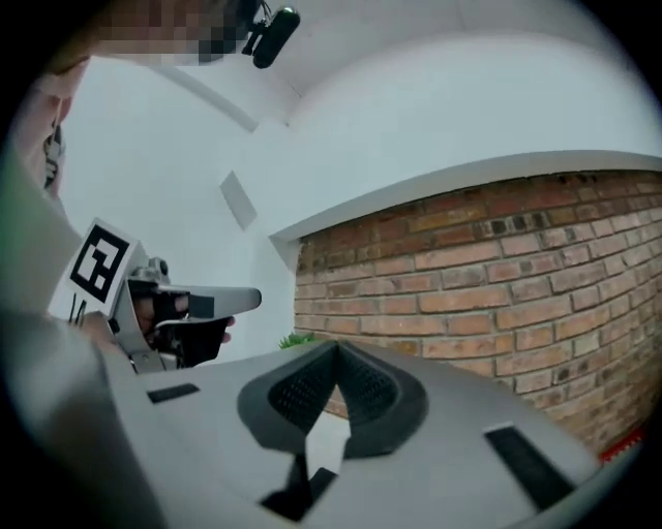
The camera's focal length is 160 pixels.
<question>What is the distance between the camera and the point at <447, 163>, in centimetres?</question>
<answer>approx. 27.6 centimetres</answer>
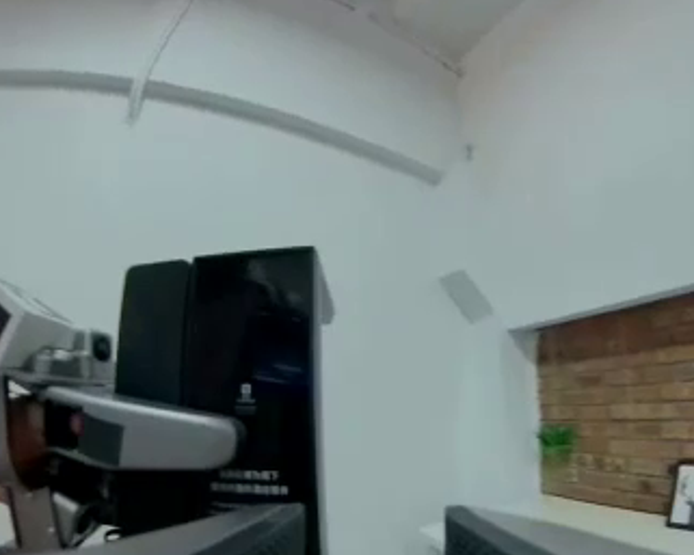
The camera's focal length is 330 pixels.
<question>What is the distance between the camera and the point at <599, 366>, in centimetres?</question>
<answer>approx. 91.8 centimetres</answer>
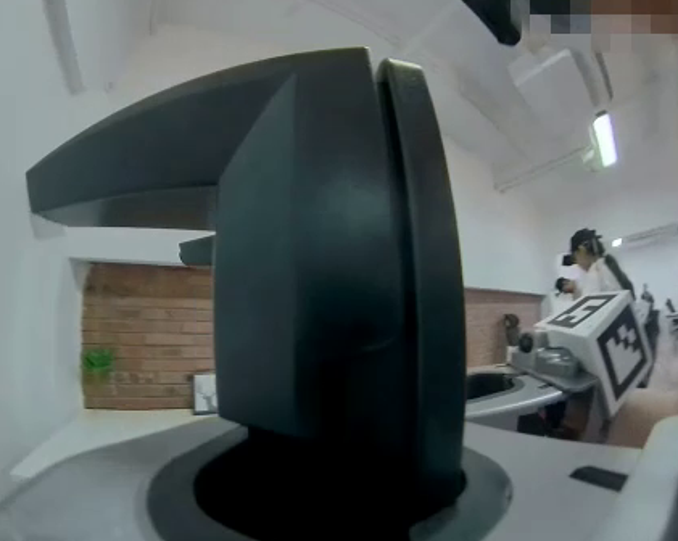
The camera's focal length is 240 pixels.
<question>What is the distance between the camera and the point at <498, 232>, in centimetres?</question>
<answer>approx. 271.8 centimetres</answer>
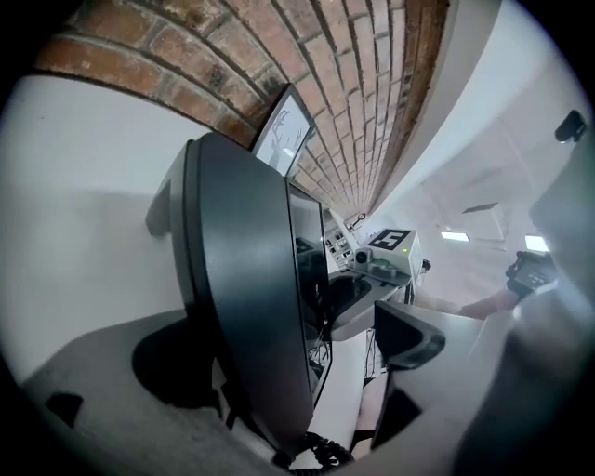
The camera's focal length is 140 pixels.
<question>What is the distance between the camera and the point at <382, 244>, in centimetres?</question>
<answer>approx. 18.2 centimetres</answer>
